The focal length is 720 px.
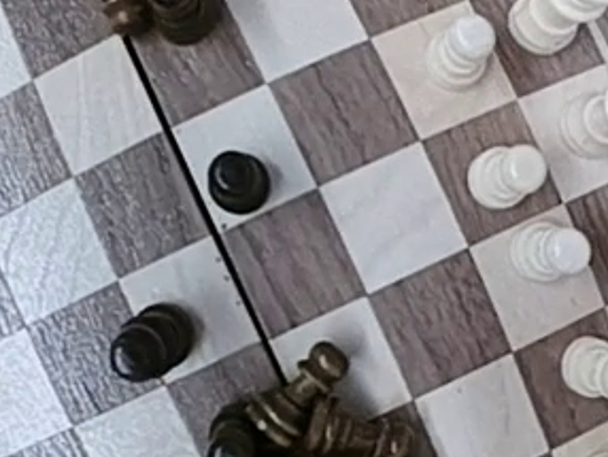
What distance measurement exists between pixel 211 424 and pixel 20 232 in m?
0.074

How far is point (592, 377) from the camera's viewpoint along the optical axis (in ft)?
0.571

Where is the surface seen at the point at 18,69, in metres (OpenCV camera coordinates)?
(-0.079, -0.046, 0.189)

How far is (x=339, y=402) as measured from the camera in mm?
178

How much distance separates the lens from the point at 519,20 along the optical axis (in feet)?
0.595

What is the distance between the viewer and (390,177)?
7.37 inches

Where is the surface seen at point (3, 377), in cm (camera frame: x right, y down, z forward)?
(-8.4, 4.0, 18.7)

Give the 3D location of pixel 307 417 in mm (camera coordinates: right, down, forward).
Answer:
(1, 46, 174)

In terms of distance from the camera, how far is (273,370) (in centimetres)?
18.6

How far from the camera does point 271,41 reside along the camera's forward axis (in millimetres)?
188

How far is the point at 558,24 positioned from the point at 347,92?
5.8cm

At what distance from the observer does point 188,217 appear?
7.36 inches

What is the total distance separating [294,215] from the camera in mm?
187

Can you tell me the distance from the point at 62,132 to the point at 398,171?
3.55 inches

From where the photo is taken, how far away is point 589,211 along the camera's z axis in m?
0.187

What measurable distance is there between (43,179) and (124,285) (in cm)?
3.7

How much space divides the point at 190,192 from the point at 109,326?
42 mm

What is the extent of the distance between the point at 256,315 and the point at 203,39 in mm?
75
